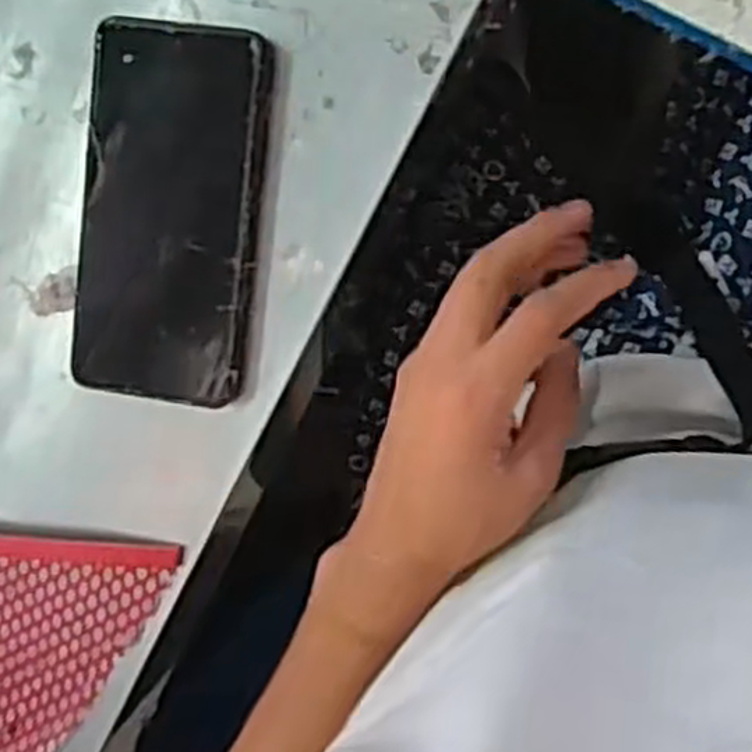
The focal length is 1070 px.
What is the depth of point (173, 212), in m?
0.462
